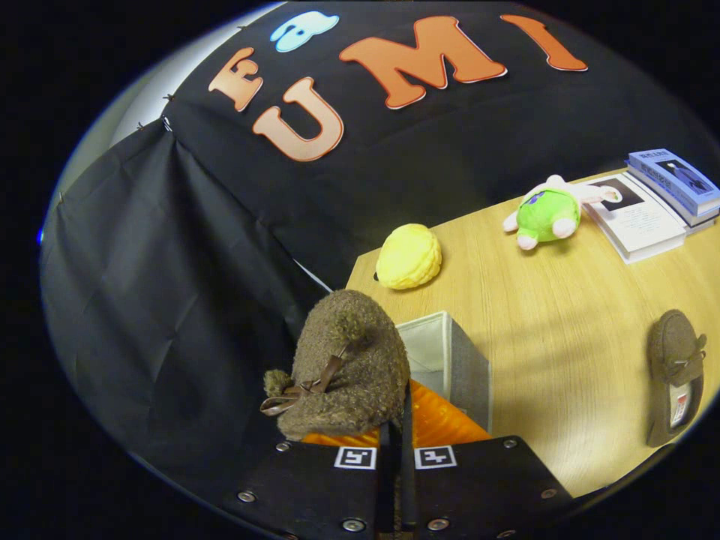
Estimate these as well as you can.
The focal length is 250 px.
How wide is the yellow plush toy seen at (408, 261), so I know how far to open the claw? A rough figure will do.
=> I'd estimate 14 centimetres.
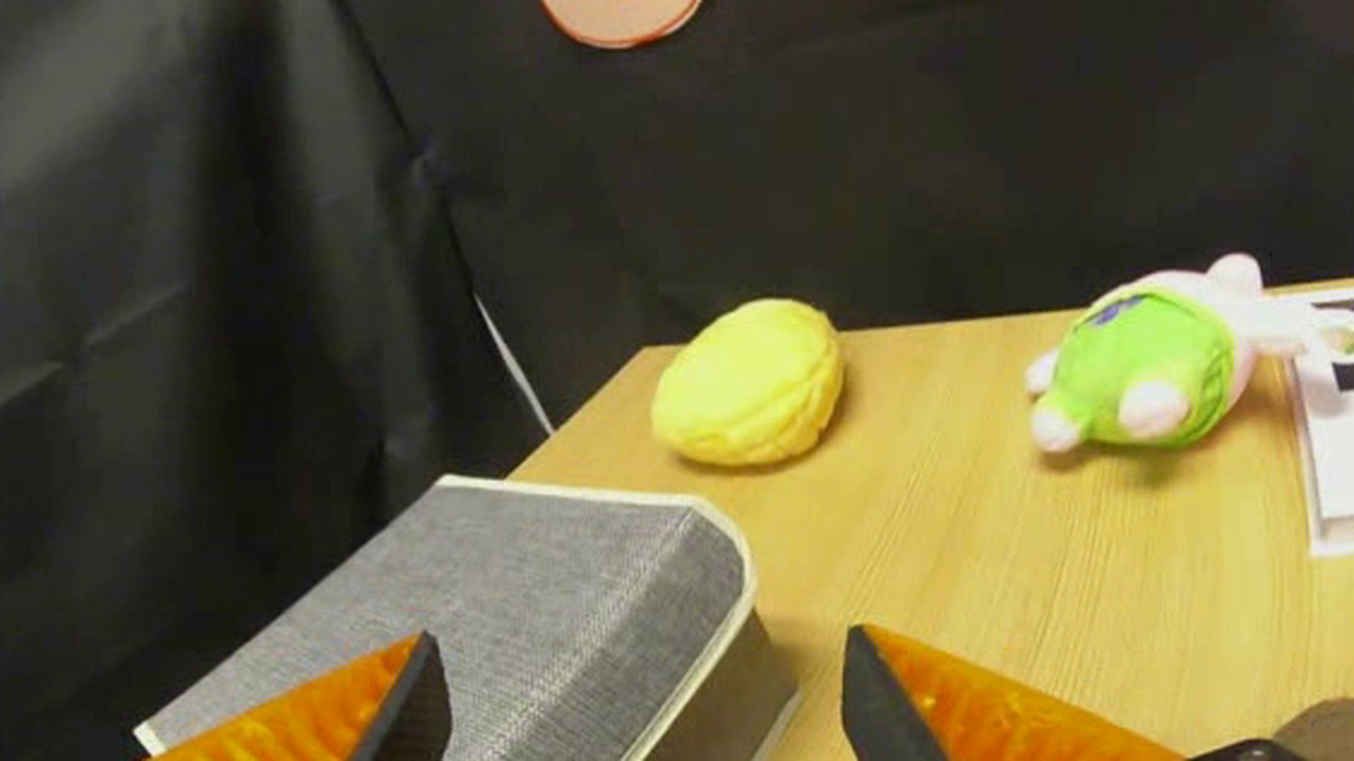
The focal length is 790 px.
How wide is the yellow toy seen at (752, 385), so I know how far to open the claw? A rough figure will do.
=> I'd estimate 15 centimetres.
